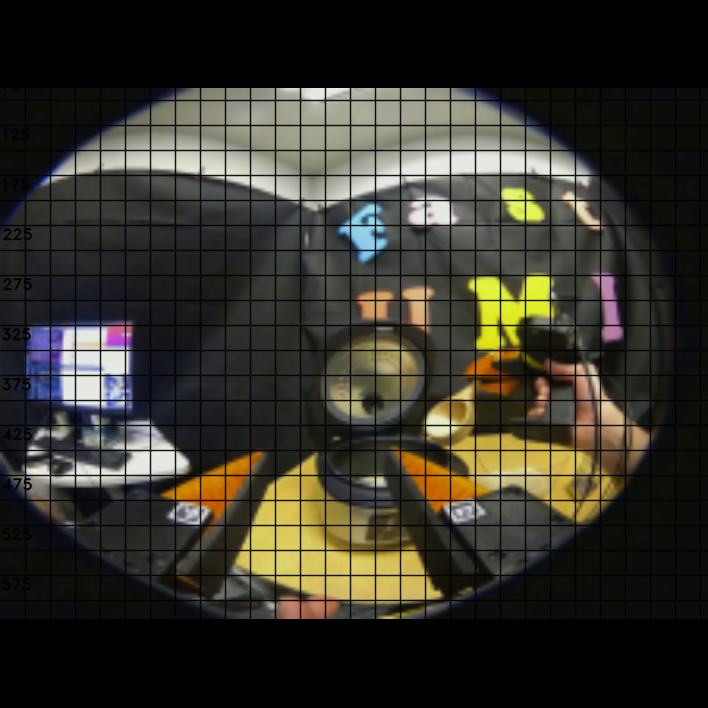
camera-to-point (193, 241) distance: 64cm
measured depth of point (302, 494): 39cm
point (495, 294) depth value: 67cm
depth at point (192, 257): 66cm
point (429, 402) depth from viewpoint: 77cm
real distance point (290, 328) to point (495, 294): 84cm
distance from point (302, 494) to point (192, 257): 94cm
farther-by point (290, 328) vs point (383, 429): 59cm
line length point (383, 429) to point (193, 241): 96cm
